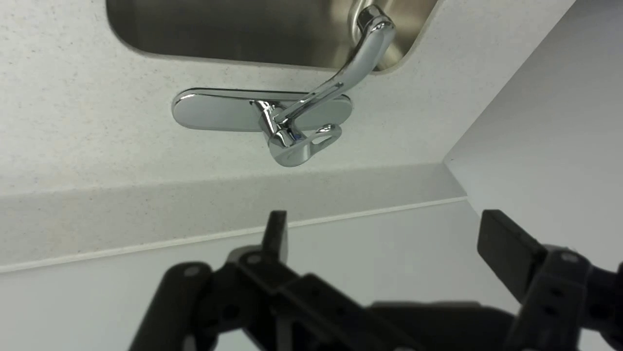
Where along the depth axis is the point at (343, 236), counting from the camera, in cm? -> Around 56.4cm
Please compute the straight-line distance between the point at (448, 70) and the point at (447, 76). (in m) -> Around 0.011m
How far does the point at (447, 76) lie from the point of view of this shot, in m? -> Around 0.560m
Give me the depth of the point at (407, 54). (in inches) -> Around 20.0in
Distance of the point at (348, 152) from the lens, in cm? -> Around 61.9cm
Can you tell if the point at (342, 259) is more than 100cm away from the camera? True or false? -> False
